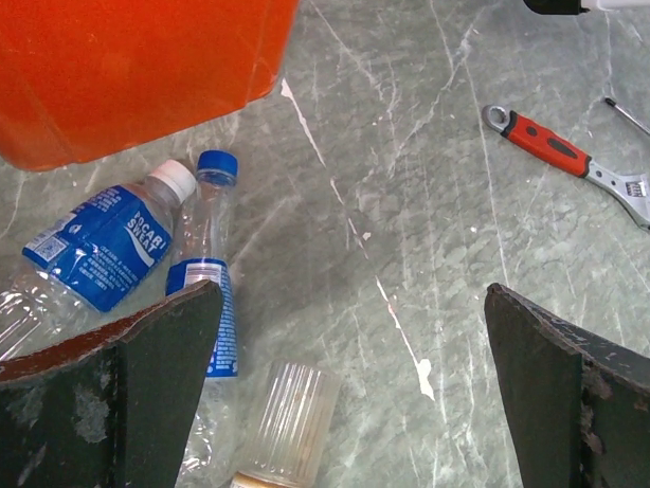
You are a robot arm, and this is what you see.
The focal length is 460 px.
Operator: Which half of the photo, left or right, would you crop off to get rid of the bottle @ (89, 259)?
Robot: Left
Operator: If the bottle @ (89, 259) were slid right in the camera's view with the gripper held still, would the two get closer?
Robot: Yes
